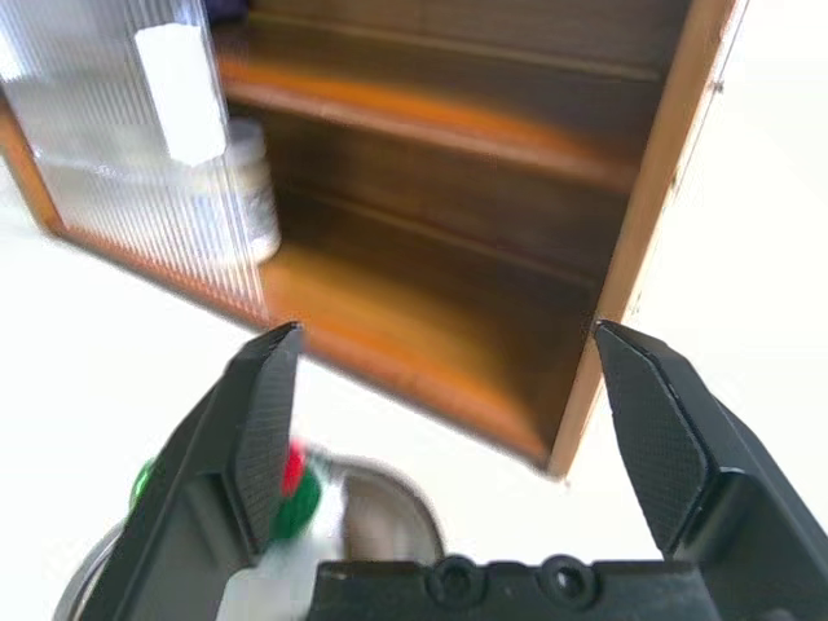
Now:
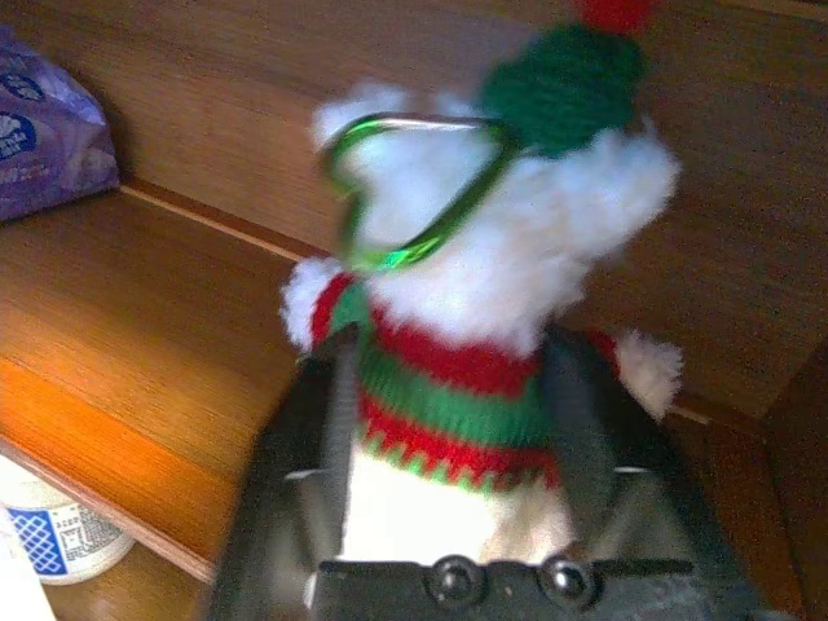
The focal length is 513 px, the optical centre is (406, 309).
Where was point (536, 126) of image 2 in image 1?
out of view
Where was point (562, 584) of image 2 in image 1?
on the gripper
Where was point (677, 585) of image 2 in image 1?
on the gripper
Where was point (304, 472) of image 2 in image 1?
on the gripper
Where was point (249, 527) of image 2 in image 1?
on the gripper
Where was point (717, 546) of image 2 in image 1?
on the gripper
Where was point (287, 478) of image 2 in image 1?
on the gripper
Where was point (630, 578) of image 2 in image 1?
on the gripper
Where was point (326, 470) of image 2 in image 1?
on the gripper
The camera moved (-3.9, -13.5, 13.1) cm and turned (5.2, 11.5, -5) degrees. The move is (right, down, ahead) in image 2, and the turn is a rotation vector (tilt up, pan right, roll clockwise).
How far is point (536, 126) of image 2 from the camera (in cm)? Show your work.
Same point in image 1: out of view, so can't triangulate
Depth by eye ≈ 9.3 cm
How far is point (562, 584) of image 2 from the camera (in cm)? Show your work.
Same point in image 1: it moves with the camera, so can't triangulate
Depth by eye ≈ 6.3 cm
